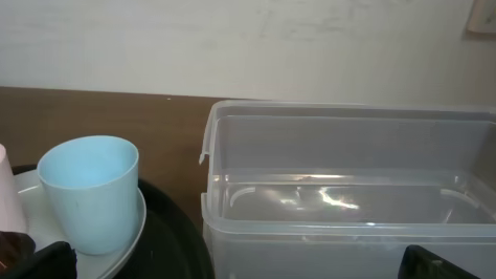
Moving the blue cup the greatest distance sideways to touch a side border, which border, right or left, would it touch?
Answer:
right
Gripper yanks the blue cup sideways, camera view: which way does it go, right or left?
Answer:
right
